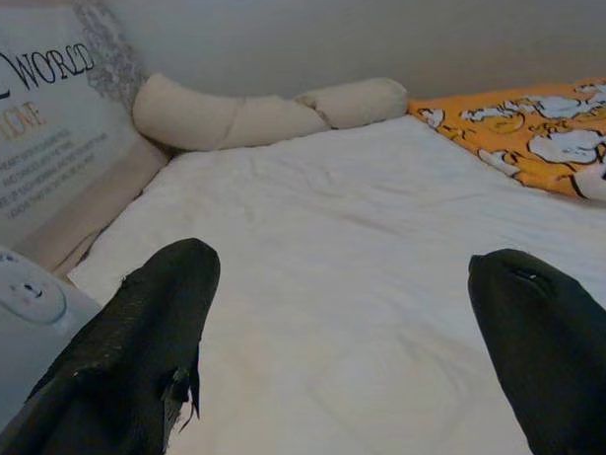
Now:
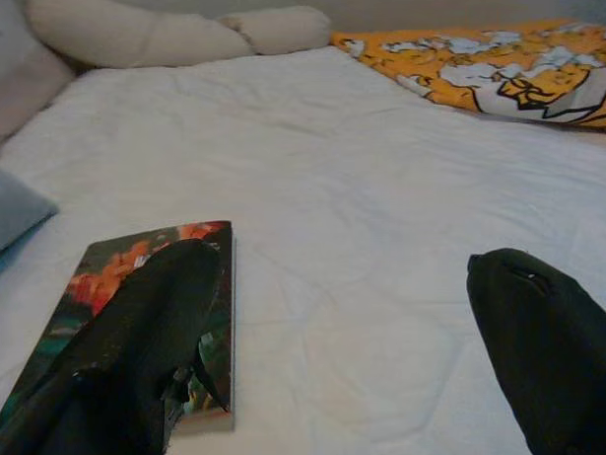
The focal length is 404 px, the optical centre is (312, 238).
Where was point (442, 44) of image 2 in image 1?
[532, 107]
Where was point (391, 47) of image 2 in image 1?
[473, 115]
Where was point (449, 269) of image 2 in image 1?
hidden
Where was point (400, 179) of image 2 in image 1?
hidden
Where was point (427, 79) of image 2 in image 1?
[514, 155]
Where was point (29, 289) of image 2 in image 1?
hidden
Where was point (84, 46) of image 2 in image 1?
[175, 135]
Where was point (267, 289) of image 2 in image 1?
[317, 453]
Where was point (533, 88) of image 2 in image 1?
out of view
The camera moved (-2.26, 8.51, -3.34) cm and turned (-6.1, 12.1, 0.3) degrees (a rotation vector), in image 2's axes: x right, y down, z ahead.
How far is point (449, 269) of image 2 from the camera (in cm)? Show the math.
Same point in image 1: hidden, so can't triangulate
Depth by eye ≈ 36.3 cm
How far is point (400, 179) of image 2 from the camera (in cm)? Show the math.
Same point in image 1: hidden, so can't triangulate
Depth by eye ≈ 50.1 cm
